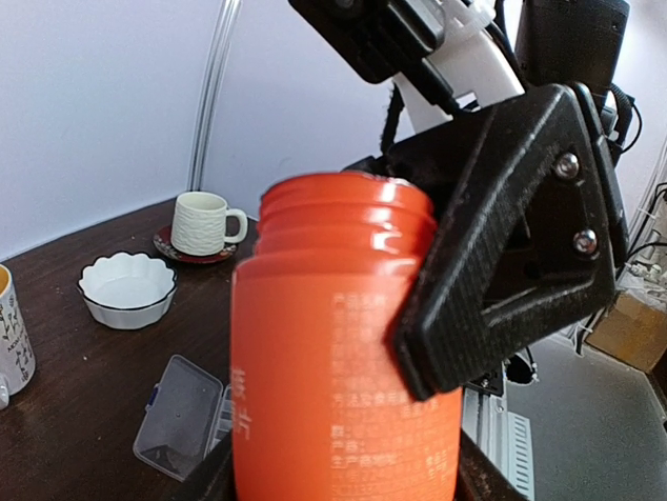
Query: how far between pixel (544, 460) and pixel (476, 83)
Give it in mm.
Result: Best guess: 470 mm.
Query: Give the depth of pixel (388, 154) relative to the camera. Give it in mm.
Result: It's roughly 130 mm from the lens.
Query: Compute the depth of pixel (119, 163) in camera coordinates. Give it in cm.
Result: 63.7 cm or so.
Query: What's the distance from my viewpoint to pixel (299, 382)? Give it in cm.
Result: 5.6 cm, roughly.
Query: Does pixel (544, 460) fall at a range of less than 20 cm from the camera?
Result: no
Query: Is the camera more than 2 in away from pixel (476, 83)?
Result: yes
